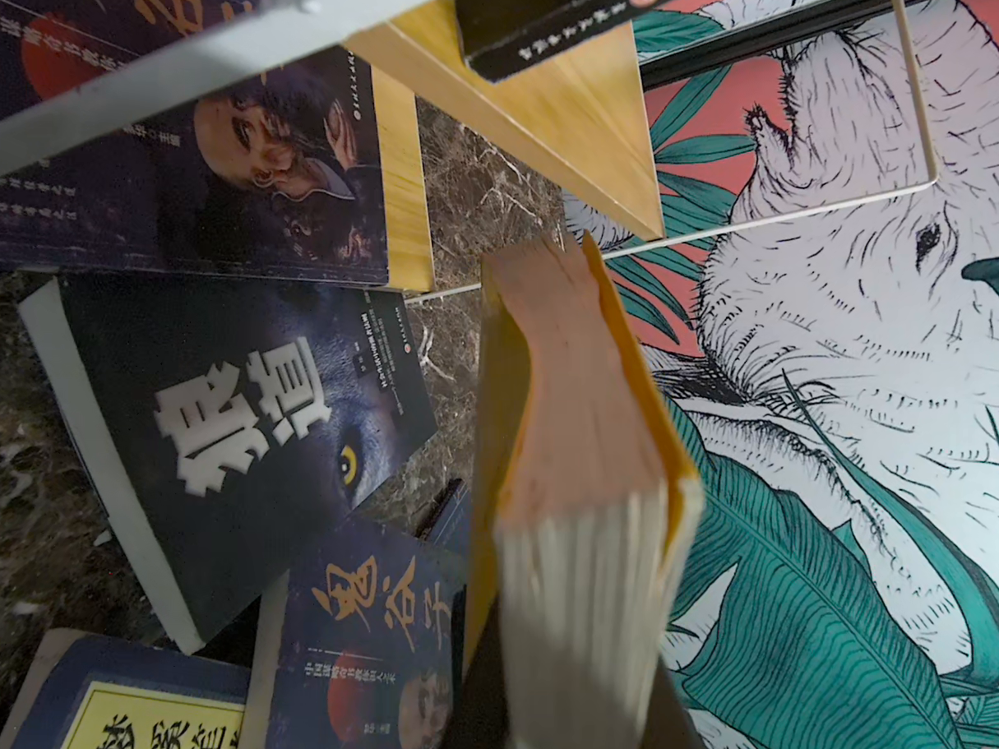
Operator: Looking through the camera, which side of the black-backed book located at (x=543, y=4) does the dark-covered book located at (x=242, y=395) not sit on, right or left?
Robot: right
Operator: A person facing the same way as the camera: which side of the black-backed book located at (x=543, y=4) is the dark-covered book located at (x=242, y=395) on for them, right or left?
Robot: left
